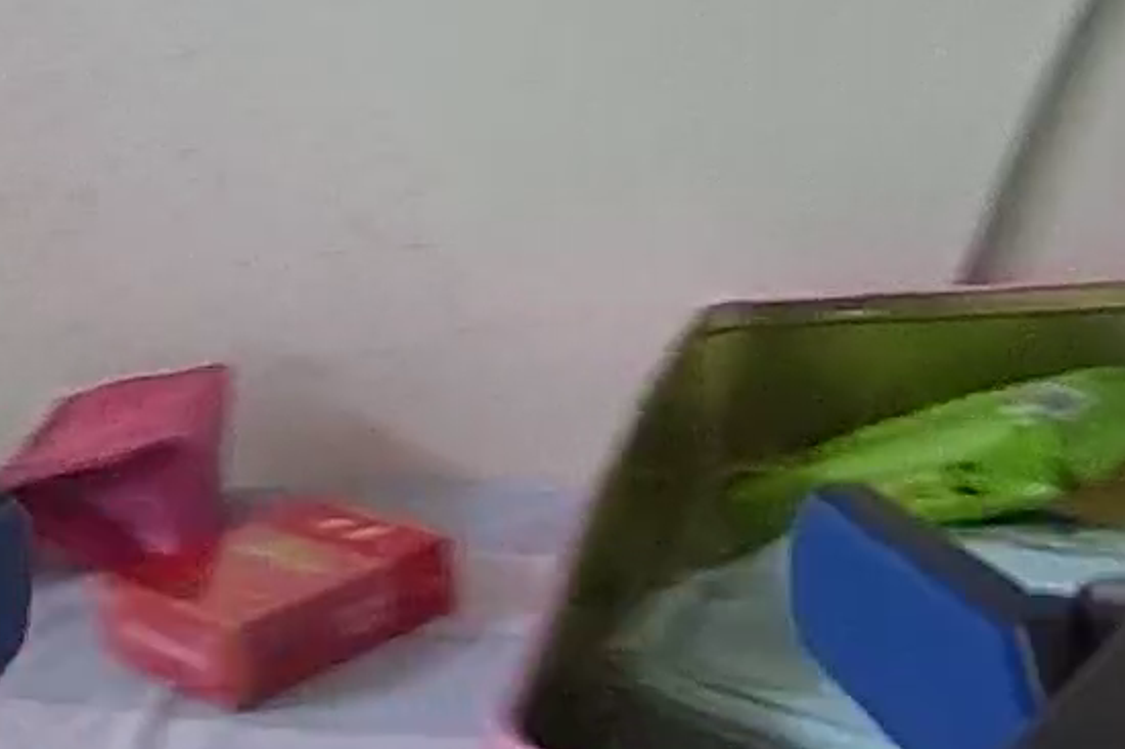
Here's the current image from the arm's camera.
[request] Estimate the camera's range to the green packet at (988, 451). [centimetres] Format: JSON
[reply] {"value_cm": 36.3}
[request] How distant is the green packet at (988, 451) from the red cigarette pack at (295, 590) (centimetres)? Format: JSON
[reply] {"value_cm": 18.6}
[request] Say the depth of the red cigarette pack. [centimetres] Format: JSON
[reply] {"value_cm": 39.7}
[request] Longest visible extent of the red cigarette pack (centimetres)? Format: JSON
[reply] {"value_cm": 9.6}
